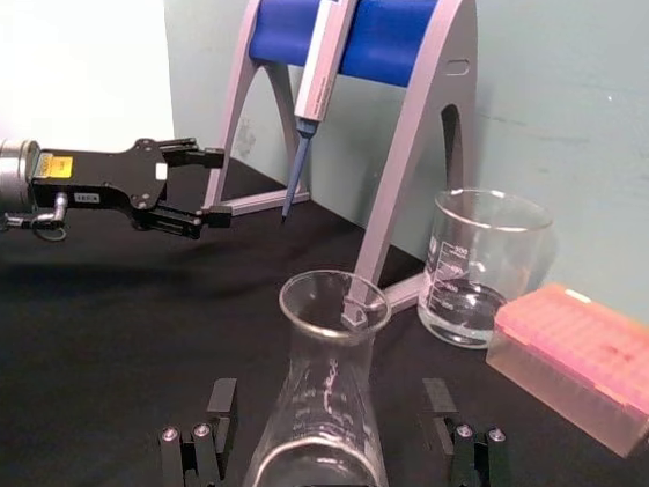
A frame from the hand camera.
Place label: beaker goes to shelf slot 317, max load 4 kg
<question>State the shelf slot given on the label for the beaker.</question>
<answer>Slot 317</answer>
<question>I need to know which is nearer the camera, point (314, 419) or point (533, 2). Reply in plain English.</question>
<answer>Going with point (314, 419).</answer>
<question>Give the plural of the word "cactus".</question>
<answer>Cacti (or cactuses)</answer>
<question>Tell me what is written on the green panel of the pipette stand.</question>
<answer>The stand's panel is blue, not green.</answer>
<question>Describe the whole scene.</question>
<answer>A lab-style setup sits on a black surface in front of a pale wall, with a conical glass flask, a beaker holding some clear liquid and a box with a pinkish-orange lid. A pipette hangs on a grey and blue stand. A black robotic gripper reaches in from the left, and another gripper's fingers show at the bottom.</answer>
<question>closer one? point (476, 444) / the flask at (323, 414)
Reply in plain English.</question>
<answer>Point (476, 444) is nearer.</answer>
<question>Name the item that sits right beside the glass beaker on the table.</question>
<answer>A plastic box with a pinkish-orange lid is next to the beaker.</answer>
